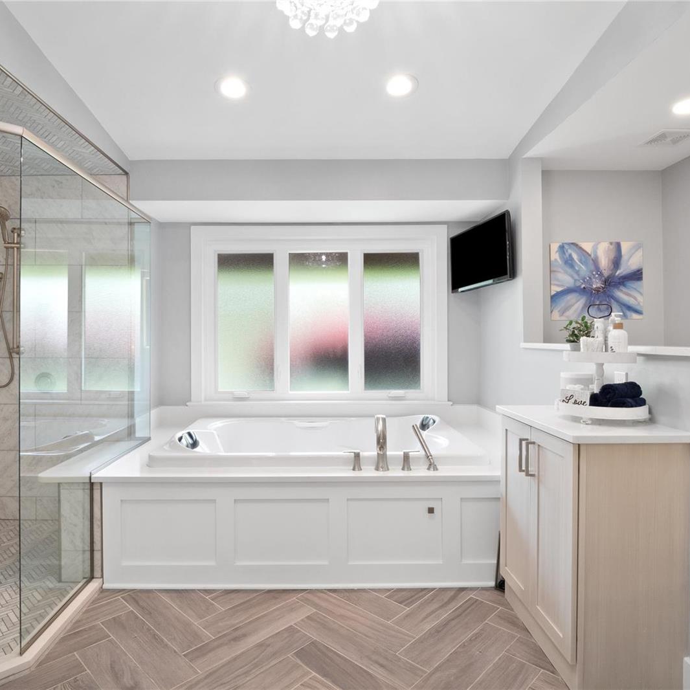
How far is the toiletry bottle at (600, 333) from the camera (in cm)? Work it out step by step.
Opposite edges: (600, 318), (599, 351)
True span ≈ 13.2 cm
Span in the image = √((600 − 599)² + (351 − 318)²) = 33 px
Focal length ≈ 460 px
Distance from the camera = focal length × true span ÷ span in the image = 460 × 13.2 ÷ 33 = 184.0 cm
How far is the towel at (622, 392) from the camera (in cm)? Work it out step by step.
Opposite edges: (597, 394), (641, 389)
True span ≈ 17.2 cm
Span in the image = √((641 − 597)² + (394 − 389)²) = 44 px
Distance from the camera = focal length × true span ÷ span in the image = 460 × 17.2 ÷ 44 = 179.8 cm
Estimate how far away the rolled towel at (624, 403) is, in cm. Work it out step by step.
Opposite edges: (608, 404), (646, 402)
True span ≈ 14.8 cm
Span in the image = √((646 − 608)² + (404 − 402)²) = 38 px
Distance from the camera = focal length × true span ÷ span in the image = 460 × 14.8 ÷ 38 = 179.2 cm
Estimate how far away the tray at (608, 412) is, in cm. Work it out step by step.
Opposite edges: (556, 410), (650, 414)
True span ≈ 37.6 cm
Span in the image = √((650 − 556)² + (414 − 410)²) = 94 px
Distance from the camera = focal length × true span ÷ span in the image = 460 × 37.6 ÷ 94 = 184.0 cm
